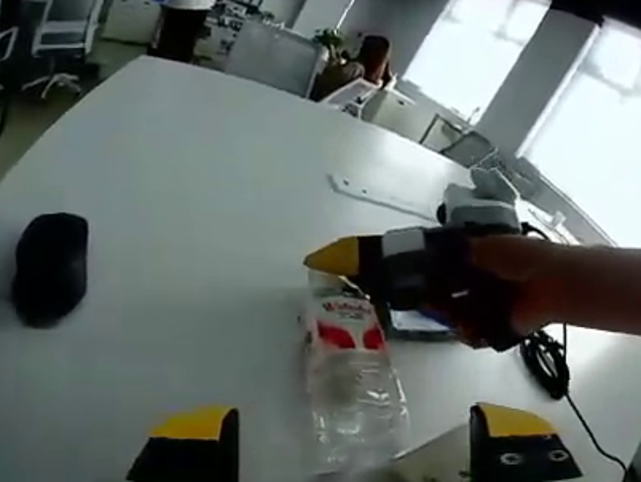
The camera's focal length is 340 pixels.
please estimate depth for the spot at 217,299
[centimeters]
26 cm
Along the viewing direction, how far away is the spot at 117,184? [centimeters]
31 cm
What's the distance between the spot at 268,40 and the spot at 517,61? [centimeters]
263 cm
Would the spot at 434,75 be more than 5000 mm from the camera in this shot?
No
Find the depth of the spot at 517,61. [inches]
103 in
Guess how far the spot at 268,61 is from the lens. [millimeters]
1484 mm
